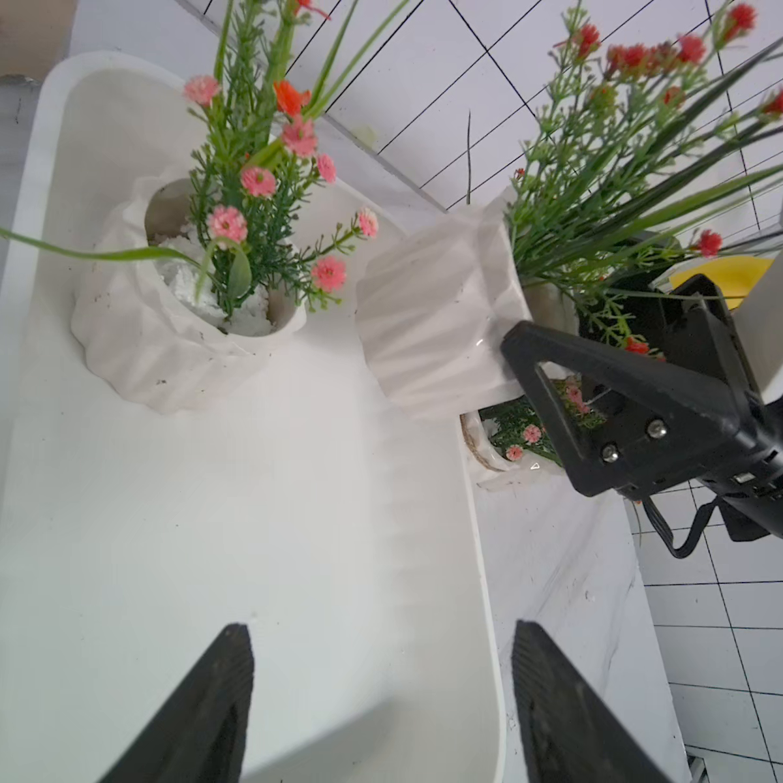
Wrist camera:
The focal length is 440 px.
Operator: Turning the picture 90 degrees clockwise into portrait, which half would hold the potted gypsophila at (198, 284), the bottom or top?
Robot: top
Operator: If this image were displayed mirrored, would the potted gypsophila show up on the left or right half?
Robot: right
